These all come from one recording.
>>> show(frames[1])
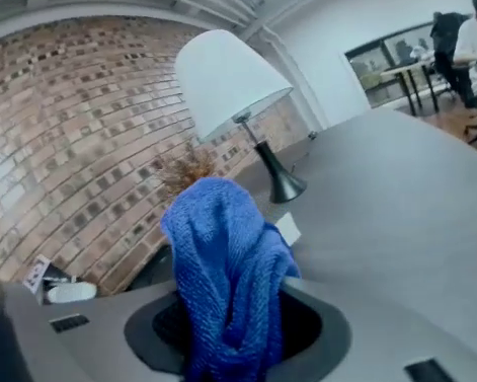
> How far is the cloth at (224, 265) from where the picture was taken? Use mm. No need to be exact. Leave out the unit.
75
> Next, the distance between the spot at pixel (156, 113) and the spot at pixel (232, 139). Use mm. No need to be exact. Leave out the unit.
563
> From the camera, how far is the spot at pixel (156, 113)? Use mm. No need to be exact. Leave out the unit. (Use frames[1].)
733
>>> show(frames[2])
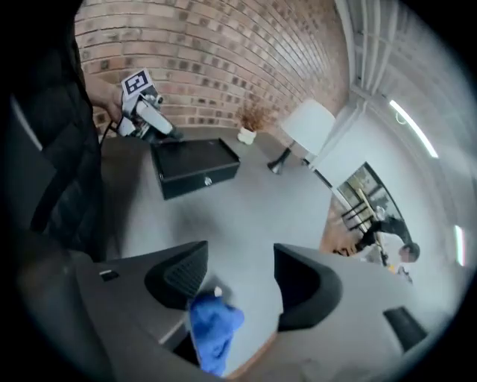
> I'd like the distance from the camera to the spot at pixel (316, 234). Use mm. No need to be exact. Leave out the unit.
398
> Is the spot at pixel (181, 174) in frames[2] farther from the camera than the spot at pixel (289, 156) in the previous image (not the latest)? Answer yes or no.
No
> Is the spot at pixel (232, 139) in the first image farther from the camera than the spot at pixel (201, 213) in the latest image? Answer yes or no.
Yes
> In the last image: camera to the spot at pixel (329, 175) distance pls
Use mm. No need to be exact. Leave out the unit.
2741
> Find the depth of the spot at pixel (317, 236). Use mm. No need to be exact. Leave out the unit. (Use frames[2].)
390
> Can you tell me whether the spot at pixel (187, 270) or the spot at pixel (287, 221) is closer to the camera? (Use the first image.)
spot at pixel (187, 270)
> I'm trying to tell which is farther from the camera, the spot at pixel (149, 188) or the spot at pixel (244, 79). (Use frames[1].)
spot at pixel (149, 188)
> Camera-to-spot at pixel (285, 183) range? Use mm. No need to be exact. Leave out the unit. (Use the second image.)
542
